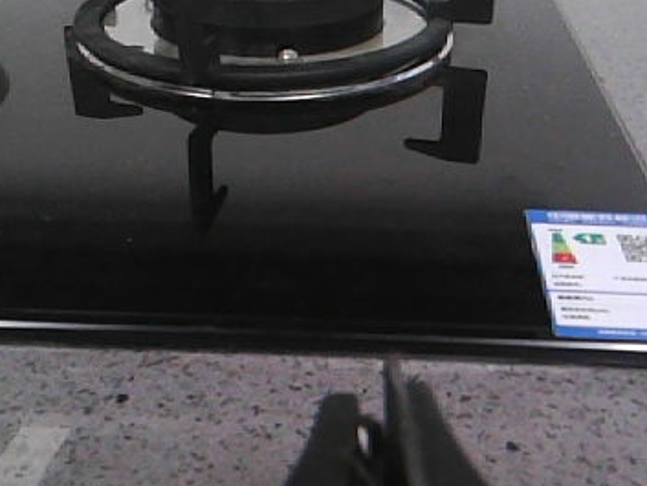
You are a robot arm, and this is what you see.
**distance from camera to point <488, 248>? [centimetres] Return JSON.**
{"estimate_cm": 26.7}

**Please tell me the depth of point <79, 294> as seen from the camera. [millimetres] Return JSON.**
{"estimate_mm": 249}

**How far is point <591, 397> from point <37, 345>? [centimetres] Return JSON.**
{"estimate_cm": 14.1}

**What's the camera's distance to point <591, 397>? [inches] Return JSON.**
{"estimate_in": 8.7}

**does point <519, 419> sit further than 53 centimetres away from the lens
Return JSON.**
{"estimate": false}

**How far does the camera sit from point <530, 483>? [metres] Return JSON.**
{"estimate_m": 0.196}

